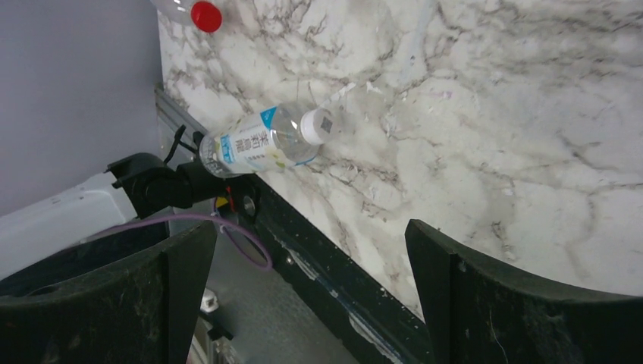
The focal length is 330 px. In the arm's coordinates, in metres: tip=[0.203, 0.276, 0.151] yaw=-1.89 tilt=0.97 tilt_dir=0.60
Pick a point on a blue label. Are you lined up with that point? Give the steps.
Blue label: pixel (226, 149)
Where the gripper would land if it went straight down: (457, 165)
Gap right in the picture ~ -0.229 m
Gap up in the picture ~ -0.020 m, after correcting for the viewing angle (in raw pixels, the point is above the landing spot)
Picture right, in the arm's axes = (cos(yaw), sin(yaw)) = (cos(-1.89), sin(-1.89)) = (-0.314, -0.949)
Picture up, in the arm's axes = (-sin(yaw), cos(yaw)) = (0.949, -0.314)
Move = gap right * picture right + gap up * picture up = -0.229 * (-0.314, -0.949) + (-0.020) * (0.949, -0.314) = (0.053, 0.224) m
Target = tip + move = (0.203, 0.276) + (0.053, 0.224) = (0.256, 0.500) m
Length of the move = sqrt(0.053**2 + 0.224**2) = 0.230 m
Lined up (within 0.02 m)? 0.230 >= 0.02, so no
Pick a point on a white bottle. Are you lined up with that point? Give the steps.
White bottle: pixel (273, 140)
Where the gripper would land if it went straight down: (457, 165)
Gap right in the picture ~ -0.141 m
Gap up in the picture ~ 0.004 m
Picture right, in the arm's axes = (cos(yaw), sin(yaw)) = (cos(-1.89), sin(-1.89)) = (-0.314, -0.949)
Picture up, in the arm's axes = (-sin(yaw), cos(yaw)) = (0.949, -0.314)
Move = gap right * picture right + gap up * picture up = -0.141 * (-0.314, -0.949) + 0.004 * (0.949, -0.314) = (0.048, 0.133) m
Target = tip + move = (0.203, 0.276) + (0.048, 0.133) = (0.251, 0.409) m
Length of the move = sqrt(0.048**2 + 0.133**2) = 0.141 m
Lined up (within 0.02 m)? 0.141 >= 0.02, so no
